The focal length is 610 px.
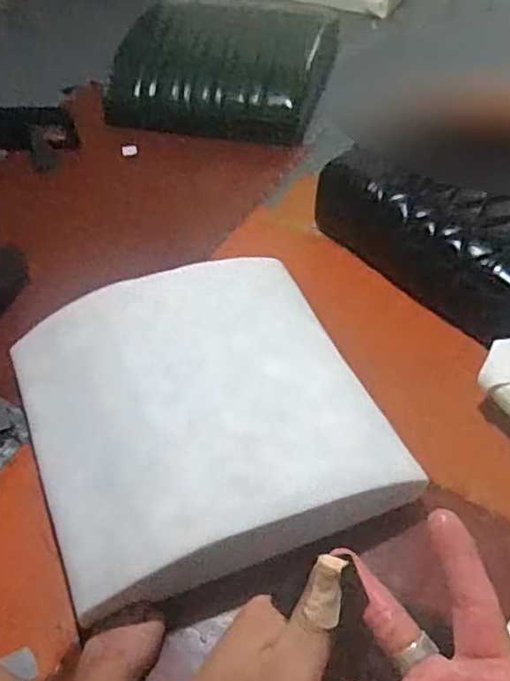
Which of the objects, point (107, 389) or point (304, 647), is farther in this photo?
point (107, 389)

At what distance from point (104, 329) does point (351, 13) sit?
1.443 m

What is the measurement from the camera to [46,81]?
2101 millimetres

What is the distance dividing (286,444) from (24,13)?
181.3 cm

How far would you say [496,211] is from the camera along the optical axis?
112.8 cm

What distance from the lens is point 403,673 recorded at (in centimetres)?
28.9

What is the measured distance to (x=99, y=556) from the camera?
2.476 feet

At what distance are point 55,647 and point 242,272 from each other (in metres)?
0.704

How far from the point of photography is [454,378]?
3.517 feet

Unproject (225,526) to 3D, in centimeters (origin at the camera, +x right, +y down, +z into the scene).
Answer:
(-4.1, 25.0, 77.2)

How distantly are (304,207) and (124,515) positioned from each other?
86.1 cm

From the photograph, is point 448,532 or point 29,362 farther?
point 29,362

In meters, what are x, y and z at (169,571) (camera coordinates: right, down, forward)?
(-0.114, 0.308, 0.756)

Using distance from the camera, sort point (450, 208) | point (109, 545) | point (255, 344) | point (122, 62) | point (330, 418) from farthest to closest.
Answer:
point (122, 62), point (450, 208), point (255, 344), point (330, 418), point (109, 545)

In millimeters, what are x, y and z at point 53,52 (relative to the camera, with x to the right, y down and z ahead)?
(-668, -910, 2088)

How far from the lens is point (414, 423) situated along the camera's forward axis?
40.56 inches

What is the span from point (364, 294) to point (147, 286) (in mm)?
421

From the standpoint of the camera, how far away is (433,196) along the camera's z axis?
1195mm

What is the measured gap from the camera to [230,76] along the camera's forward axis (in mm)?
1589

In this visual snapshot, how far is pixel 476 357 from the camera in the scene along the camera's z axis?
1086 millimetres

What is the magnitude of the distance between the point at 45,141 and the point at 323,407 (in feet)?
3.671

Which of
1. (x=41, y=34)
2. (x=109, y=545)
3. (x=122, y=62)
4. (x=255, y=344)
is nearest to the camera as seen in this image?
(x=109, y=545)

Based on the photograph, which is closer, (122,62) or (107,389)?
(107,389)
